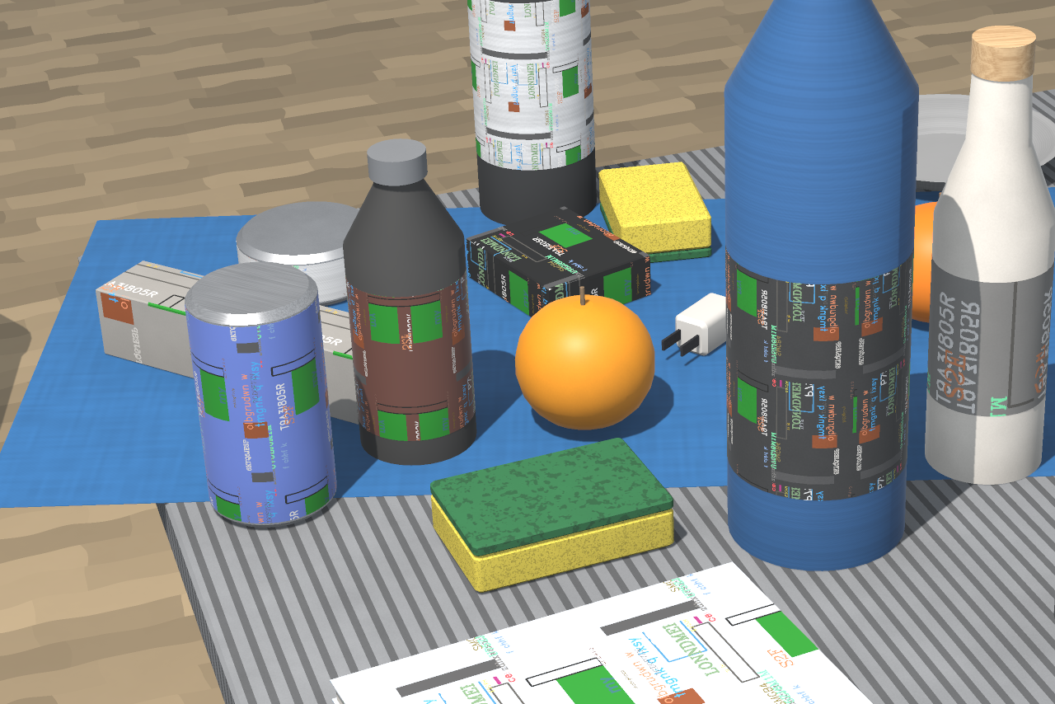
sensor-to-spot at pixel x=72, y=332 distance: 1.42 metres
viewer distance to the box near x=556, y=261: 1.41 metres
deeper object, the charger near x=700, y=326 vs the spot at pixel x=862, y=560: The charger near x=700, y=326
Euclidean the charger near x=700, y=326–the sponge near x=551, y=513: 0.22 metres
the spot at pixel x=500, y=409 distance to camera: 1.31 metres
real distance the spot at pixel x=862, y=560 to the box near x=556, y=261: 0.33 metres
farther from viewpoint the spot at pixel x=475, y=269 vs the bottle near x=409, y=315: The spot at pixel x=475, y=269
